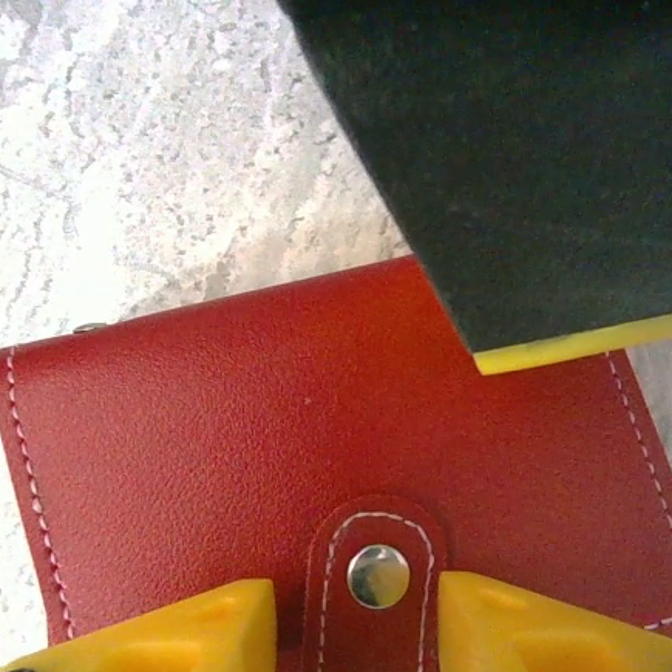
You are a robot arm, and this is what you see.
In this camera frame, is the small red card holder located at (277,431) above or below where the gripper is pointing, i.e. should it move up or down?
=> Move the hand up.
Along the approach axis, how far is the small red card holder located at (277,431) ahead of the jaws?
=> Roughly 0.6 inches ahead of the tips.
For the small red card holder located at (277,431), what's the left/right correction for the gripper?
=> My estimate is 0.5 inches left.
